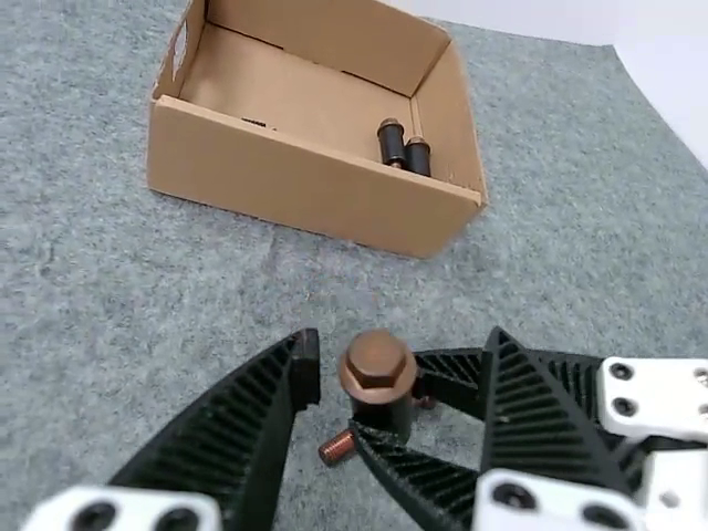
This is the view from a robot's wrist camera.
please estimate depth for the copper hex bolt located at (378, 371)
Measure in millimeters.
approx. 129 mm

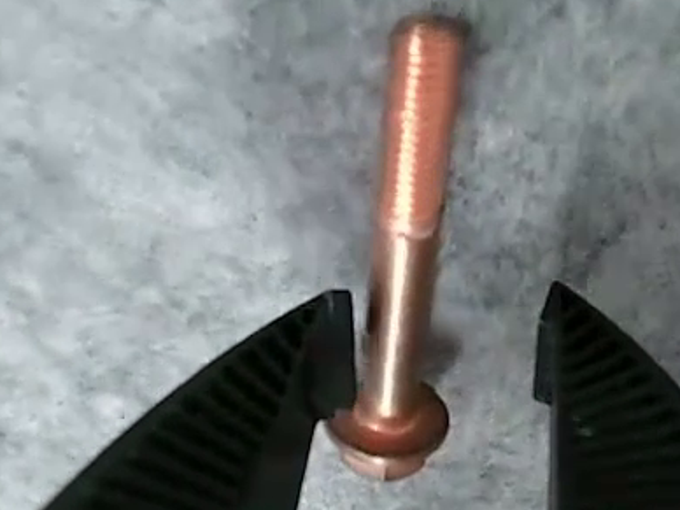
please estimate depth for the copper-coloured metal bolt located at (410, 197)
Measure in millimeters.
approx. 108 mm

